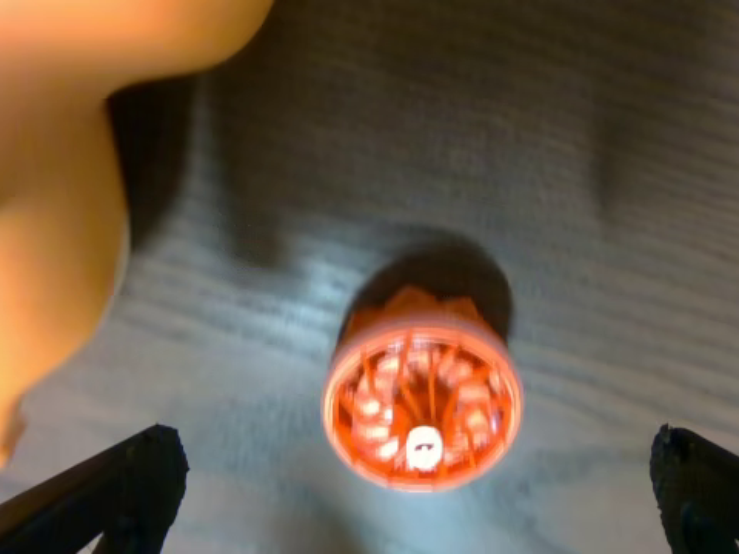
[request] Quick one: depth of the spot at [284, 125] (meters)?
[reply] 0.124 m.
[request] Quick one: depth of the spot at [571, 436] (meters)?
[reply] 0.155 m.
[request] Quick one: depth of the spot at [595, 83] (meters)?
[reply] 0.115 m.
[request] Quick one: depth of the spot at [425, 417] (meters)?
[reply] 0.123 m.
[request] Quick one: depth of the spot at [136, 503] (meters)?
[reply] 0.084 m.
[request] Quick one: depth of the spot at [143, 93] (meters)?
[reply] 0.123 m.
